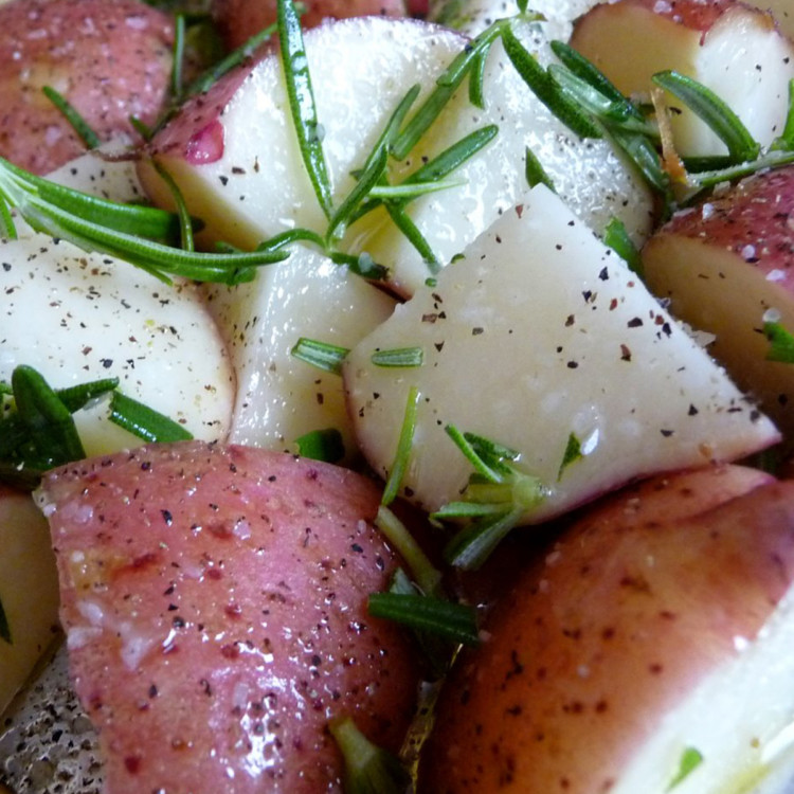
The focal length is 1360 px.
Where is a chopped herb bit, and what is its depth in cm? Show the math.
Position in the image: (402, 448)
Endpoints: (389, 504), (417, 389)
Apparent span = sqrt((417 - 389)^2 + (504 - 389)^2) = 118 px
True span ≈ 1.2 cm
Distance = focal length * true span / apparent span = 1360 * 1.2 / 118 = 13.8 cm
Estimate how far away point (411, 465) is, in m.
0.141
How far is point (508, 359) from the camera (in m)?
0.137
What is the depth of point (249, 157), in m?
0.154
